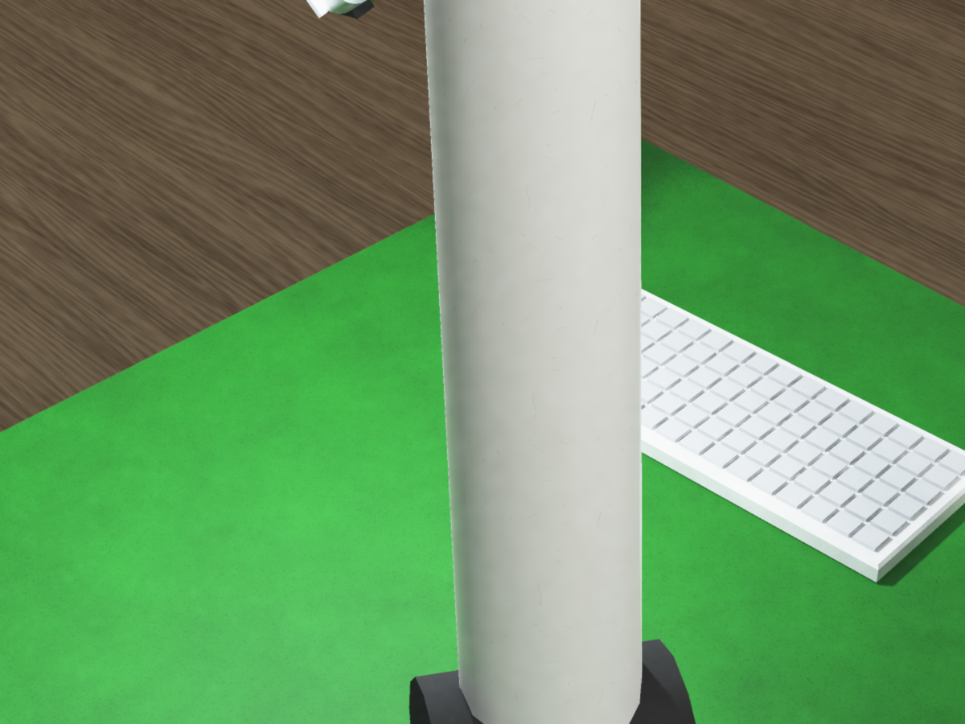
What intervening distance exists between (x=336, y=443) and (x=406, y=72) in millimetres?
2369

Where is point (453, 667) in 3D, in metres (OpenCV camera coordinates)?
(-0.016, 0.175, 1.183)

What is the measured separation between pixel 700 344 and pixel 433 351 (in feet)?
0.600

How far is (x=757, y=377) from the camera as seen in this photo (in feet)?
4.498

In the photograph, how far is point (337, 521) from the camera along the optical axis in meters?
1.282

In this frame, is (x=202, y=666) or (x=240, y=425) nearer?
(x=202, y=666)

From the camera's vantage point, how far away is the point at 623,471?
0.796 meters

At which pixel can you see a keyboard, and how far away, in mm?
(790,444), 1316 mm

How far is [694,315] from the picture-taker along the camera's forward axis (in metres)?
1.432

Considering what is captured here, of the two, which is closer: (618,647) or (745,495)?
(618,647)

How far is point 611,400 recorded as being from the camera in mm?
775

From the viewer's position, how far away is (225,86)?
360.6 cm

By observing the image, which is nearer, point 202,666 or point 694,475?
point 202,666

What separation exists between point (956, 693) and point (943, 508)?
0.145 meters

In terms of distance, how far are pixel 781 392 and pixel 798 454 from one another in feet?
0.222

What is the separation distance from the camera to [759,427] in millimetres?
1329

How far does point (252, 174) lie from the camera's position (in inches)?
132.88

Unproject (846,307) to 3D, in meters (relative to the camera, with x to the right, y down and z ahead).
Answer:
(0.258, -0.038, 1.463)
